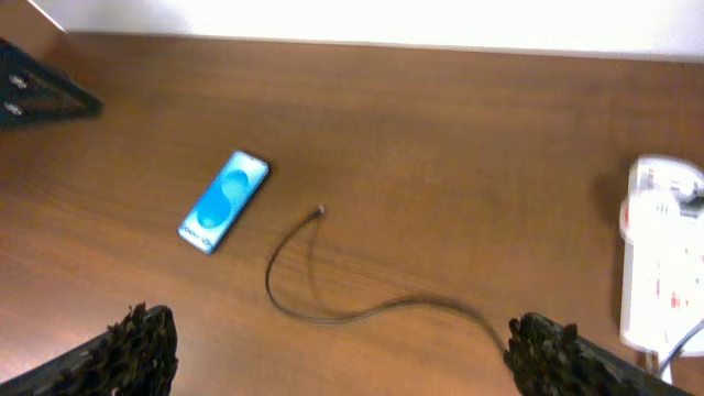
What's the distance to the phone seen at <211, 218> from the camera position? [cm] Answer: It's about 52.6 cm away.
